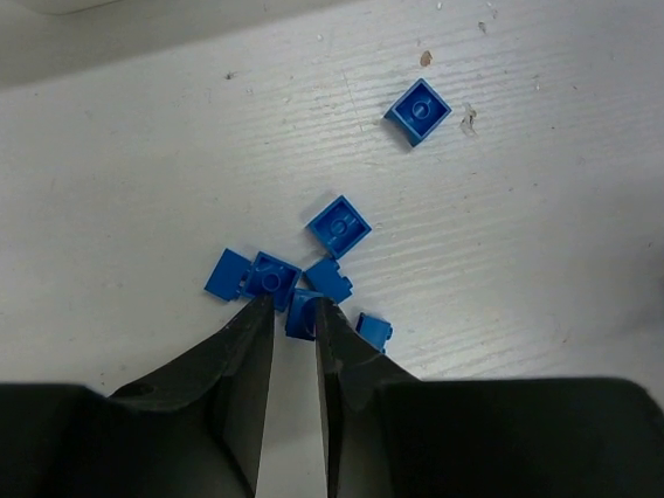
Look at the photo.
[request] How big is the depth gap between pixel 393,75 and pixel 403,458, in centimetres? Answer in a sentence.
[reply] The gap is 13.1 cm.
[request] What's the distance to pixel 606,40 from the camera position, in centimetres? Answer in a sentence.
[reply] I'd say 17.3 cm.
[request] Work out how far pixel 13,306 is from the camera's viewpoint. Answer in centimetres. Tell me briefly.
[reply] Approximately 15.0 cm.
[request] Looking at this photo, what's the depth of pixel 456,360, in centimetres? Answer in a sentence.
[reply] That's 16.7 cm.
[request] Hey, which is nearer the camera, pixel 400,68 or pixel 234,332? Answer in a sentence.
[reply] Pixel 234,332 is nearer.
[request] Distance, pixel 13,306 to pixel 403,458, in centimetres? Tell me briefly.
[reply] Just about 16.2 cm.
